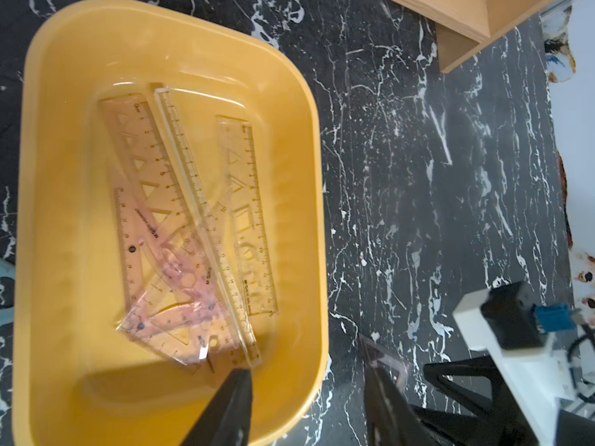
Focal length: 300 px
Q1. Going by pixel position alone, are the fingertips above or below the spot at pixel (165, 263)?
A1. below

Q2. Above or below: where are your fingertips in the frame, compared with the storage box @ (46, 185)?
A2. below

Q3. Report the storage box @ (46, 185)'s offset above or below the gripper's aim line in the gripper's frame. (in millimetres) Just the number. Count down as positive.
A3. -32

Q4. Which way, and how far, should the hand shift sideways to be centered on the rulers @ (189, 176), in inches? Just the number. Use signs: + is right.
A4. -3.7

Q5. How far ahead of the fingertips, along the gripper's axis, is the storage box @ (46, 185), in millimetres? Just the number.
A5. 81

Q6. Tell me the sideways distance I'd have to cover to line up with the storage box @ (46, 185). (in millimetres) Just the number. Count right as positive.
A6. -136

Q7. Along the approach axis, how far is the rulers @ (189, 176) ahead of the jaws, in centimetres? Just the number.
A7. 15.5

